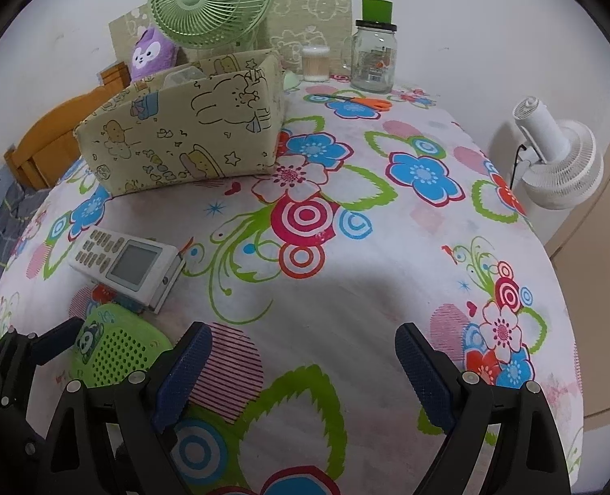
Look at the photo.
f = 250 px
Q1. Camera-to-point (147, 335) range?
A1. I'd estimate 12.2 cm.

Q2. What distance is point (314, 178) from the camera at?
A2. 21.6 cm.

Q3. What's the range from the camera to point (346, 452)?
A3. The depth is 9.2 cm.

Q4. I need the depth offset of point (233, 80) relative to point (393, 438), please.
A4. The gap is 5.1 cm.

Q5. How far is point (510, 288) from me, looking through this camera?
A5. Looks like 14.1 cm.

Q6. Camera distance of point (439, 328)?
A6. Estimated at 12.9 cm.

